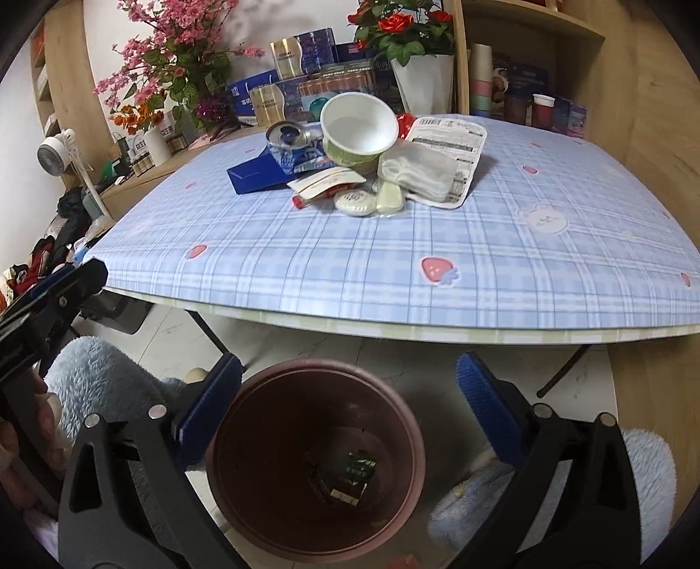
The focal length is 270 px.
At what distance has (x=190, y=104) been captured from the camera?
0.84 m

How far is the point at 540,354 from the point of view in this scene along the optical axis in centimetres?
59.1

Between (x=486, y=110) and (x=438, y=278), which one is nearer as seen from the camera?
(x=438, y=278)

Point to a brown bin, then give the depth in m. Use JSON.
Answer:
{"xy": [315, 455], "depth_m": 0.450}

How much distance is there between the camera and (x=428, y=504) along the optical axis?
0.40m

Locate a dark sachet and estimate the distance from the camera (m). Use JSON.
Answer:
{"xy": [355, 475], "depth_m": 0.408}

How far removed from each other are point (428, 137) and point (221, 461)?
503mm

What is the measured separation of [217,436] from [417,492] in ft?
0.80

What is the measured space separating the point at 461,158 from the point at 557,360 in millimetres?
640

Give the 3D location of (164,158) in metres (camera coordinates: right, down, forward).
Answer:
(-0.902, -0.593, 0.979)

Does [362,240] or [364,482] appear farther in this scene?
[364,482]

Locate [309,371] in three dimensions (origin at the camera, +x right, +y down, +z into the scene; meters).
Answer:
(-0.053, 0.117, 0.332)

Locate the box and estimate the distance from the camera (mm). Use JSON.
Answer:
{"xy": [256, 173], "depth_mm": 330}

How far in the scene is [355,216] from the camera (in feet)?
0.88

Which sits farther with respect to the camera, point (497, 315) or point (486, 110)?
point (486, 110)

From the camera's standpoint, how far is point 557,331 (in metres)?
0.16

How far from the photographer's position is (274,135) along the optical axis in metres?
0.28

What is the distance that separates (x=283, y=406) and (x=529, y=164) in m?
0.54

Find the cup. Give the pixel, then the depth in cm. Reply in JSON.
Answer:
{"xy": [357, 129], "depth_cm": 26.8}

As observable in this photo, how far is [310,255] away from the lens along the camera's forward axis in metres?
0.23

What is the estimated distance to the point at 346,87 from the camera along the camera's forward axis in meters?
0.56
